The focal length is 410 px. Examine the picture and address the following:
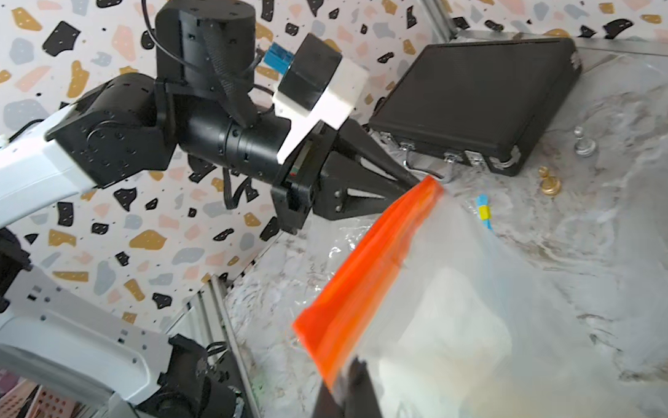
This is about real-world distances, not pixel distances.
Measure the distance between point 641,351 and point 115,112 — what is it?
47.9cm

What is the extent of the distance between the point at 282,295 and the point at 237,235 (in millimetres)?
223

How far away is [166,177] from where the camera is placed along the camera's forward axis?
31.57 inches

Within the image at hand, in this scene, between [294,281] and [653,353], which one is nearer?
[653,353]

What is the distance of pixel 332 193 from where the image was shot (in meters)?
0.309

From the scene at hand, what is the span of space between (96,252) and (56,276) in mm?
74

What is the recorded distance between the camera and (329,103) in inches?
9.48

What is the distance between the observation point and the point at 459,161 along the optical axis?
61.2 cm

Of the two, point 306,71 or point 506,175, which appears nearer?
point 306,71

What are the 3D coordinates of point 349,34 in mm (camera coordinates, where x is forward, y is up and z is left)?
(839, 346, -35)

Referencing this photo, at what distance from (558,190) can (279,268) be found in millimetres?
485

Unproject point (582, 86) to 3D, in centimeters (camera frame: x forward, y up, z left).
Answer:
(57.5, 16.7, -36.5)

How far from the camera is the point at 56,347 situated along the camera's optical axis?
47.1cm

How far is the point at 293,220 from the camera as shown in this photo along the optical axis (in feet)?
1.030

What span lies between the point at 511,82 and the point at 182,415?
601 mm

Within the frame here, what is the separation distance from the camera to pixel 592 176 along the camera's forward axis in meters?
0.495

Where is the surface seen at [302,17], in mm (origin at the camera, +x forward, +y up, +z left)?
(789, 358, 62)

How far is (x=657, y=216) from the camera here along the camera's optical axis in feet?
1.395

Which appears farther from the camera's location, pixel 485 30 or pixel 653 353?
pixel 485 30

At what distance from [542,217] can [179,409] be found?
497mm

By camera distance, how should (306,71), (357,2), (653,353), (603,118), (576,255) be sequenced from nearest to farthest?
(306,71)
(653,353)
(576,255)
(603,118)
(357,2)

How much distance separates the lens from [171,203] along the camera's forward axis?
0.822 metres

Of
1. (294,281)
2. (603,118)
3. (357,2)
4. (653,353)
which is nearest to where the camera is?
(653,353)
